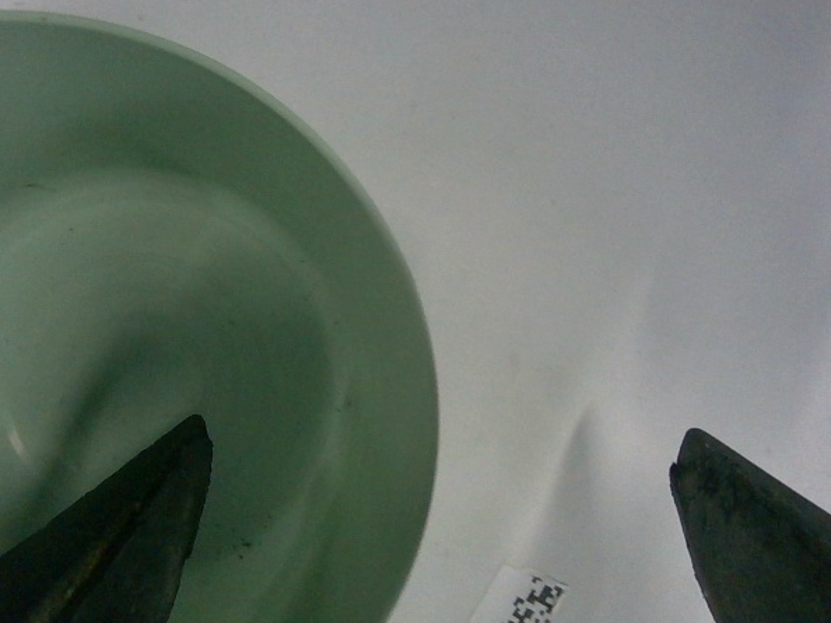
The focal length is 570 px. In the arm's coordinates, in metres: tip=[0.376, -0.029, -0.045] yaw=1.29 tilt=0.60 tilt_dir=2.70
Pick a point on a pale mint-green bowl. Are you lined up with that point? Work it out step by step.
Pale mint-green bowl: at (161, 254)
Spot straight below the gripper: (440, 442)
Offset right in the image ~ -0.056 m
Offset up in the image ~ 0.037 m
Image right, in the arm's axes = (cos(yaw), sin(yaw)) = (cos(1.29), sin(1.29)) = (0.277, 0.961)
Image up, in the arm's axes = (-sin(yaw), cos(yaw)) = (-0.961, 0.277)
Move = offset right * image right + offset up * image up = -0.056 * (0.277, 0.961) + 0.037 * (-0.961, 0.277) = (-0.051, -0.044) m
Goal = tip + move = (0.376, -0.029) + (-0.051, -0.044) = (0.325, -0.073) m
Distance to move = sqrt((-0.051)**2 + (-0.044)**2) = 0.067 m
Lined up (within 0.02 m)? 0.067 >= 0.02, so no
